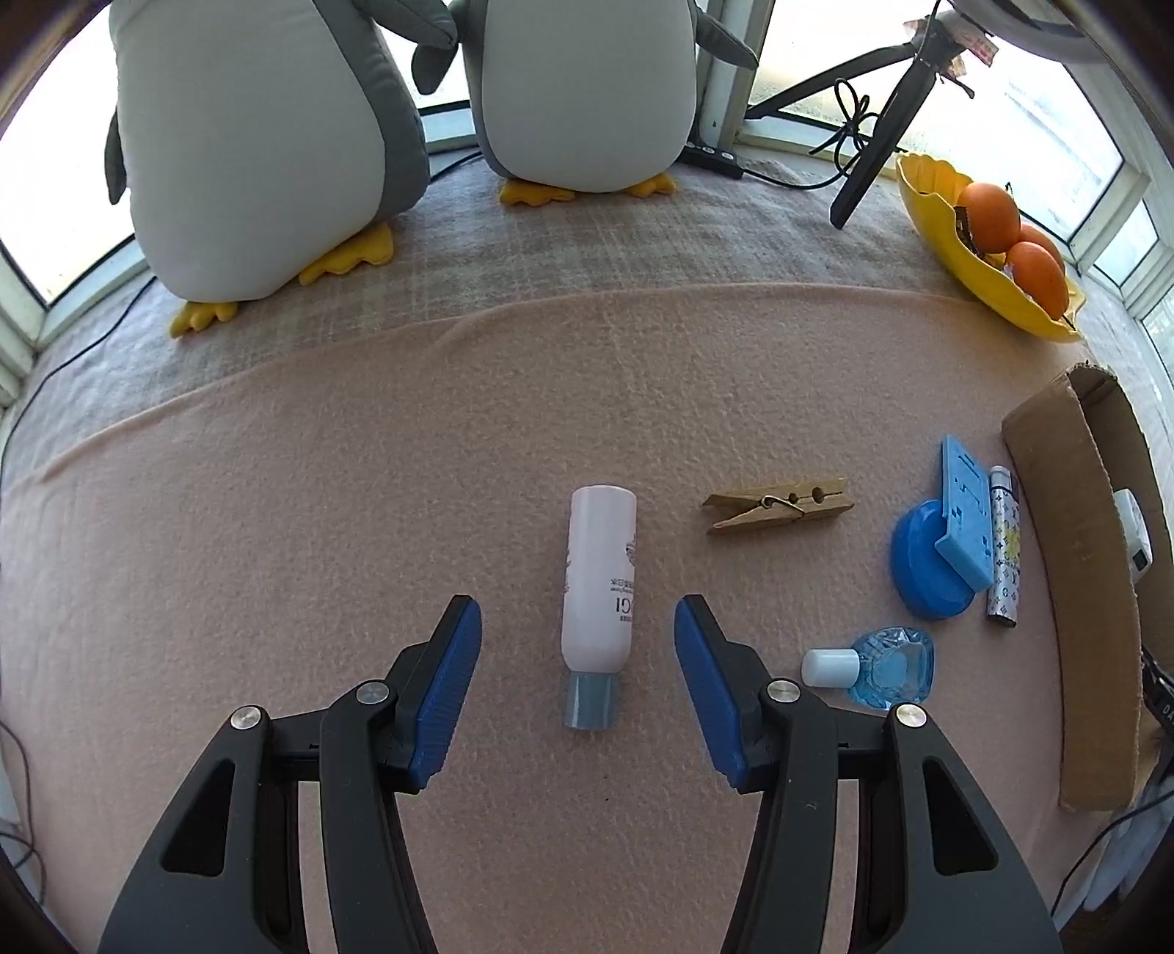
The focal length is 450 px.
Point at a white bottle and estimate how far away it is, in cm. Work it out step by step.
Pixel: (599, 580)
Opposite edges: (563, 605), (633, 610)
Apparent span = √((633 − 563)² + (610 − 605)²) = 70 px
Physical span ≈ 2.0 cm
Depth = focal length × physical span ÷ apparent span = 450 × 2.0 ÷ 70 = 12.9 cm
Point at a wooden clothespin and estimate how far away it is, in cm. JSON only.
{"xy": [780, 505], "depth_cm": 14.1}
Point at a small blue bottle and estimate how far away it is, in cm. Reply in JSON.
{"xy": [881, 666], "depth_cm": 11.9}
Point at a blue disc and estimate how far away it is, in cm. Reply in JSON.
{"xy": [918, 580], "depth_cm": 13.1}
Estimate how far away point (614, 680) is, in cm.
11.8
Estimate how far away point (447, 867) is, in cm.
10.2
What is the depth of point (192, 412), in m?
0.16
